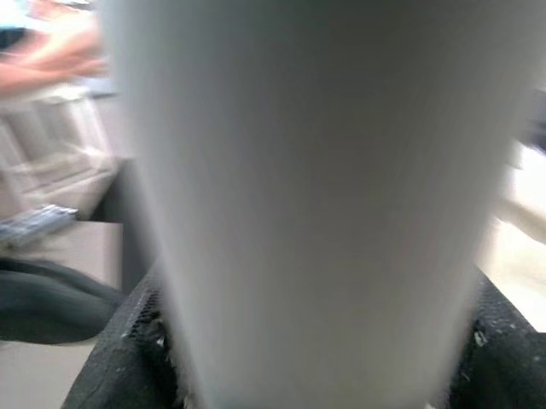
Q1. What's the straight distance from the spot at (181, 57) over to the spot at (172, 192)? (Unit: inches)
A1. 0.8 inches

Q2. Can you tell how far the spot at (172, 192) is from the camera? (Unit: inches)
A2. 2.0 inches

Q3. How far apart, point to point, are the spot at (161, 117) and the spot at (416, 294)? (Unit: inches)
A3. 1.9 inches

